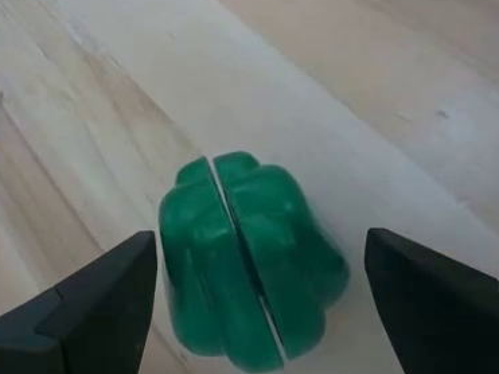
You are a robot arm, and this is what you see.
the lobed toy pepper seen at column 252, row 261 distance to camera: 3.6 inches
